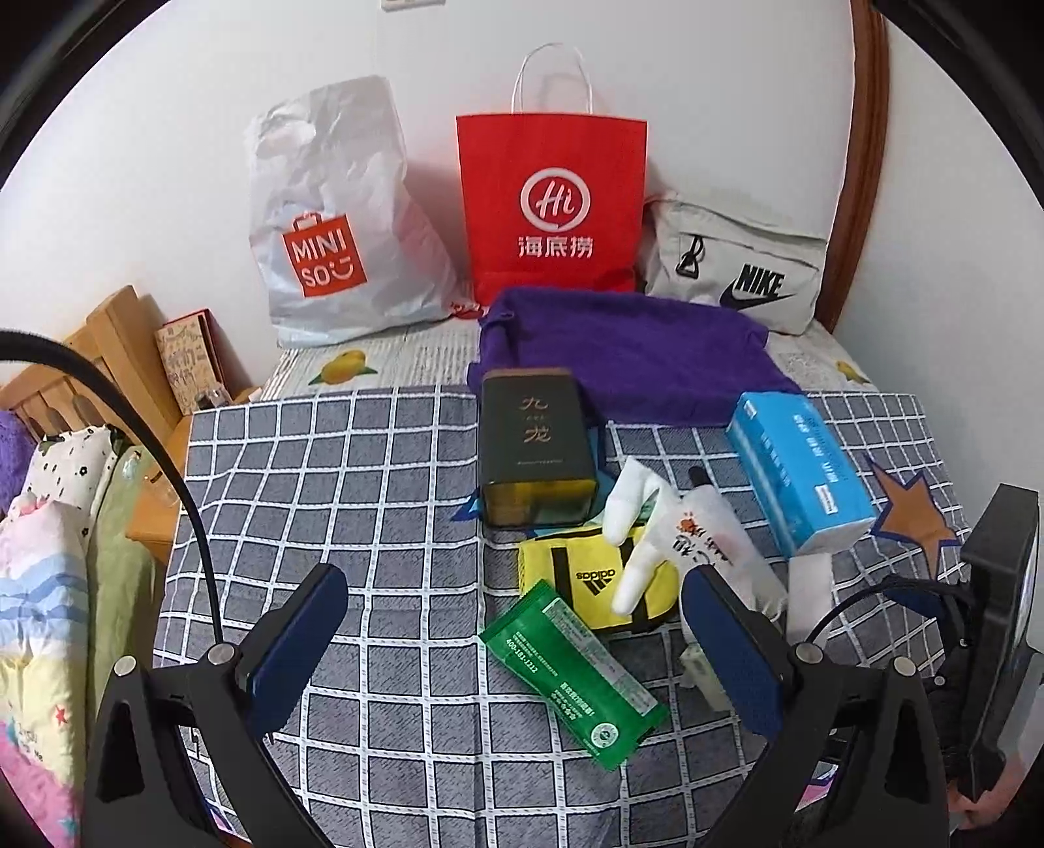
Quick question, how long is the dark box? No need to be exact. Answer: ~129 mm.
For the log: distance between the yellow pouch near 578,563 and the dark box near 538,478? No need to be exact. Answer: ~64 mm.
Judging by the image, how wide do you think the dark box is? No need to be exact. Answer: ~77 mm.
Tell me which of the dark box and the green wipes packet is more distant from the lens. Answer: The dark box.
